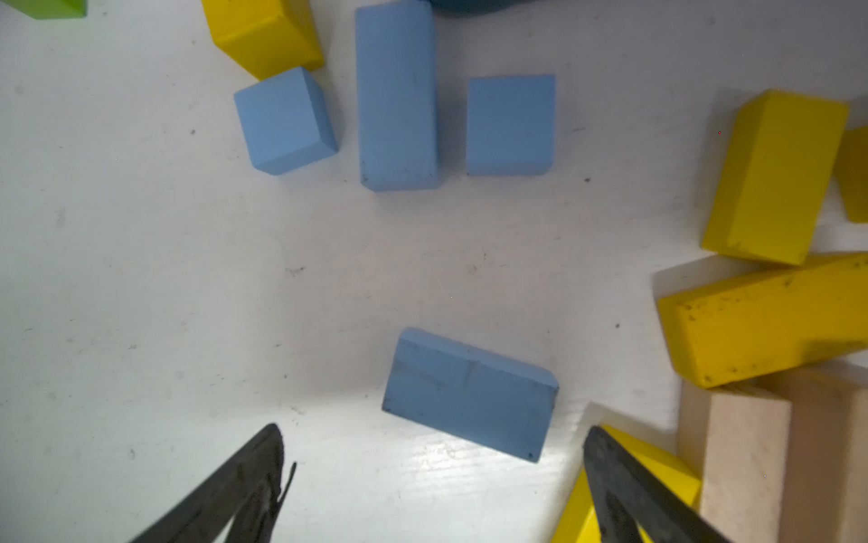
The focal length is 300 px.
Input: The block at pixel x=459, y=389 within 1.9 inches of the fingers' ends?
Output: Yes.
